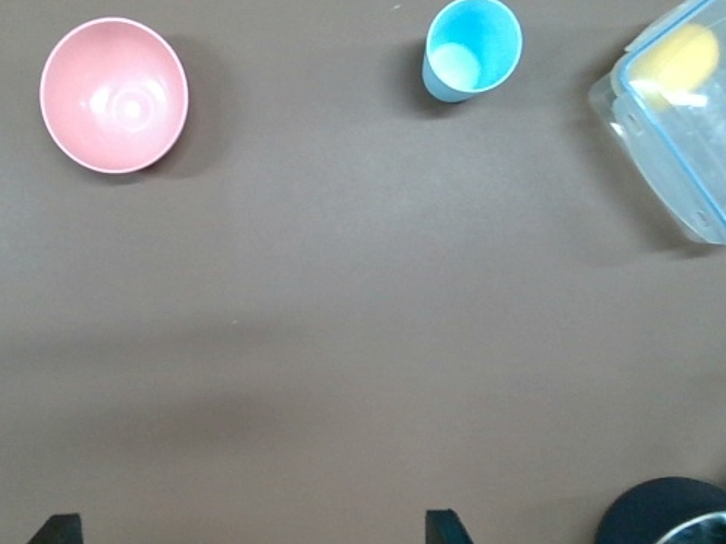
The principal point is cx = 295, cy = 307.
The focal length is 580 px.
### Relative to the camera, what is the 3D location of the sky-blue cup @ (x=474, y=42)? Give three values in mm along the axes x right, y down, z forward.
(166, -246, 537)

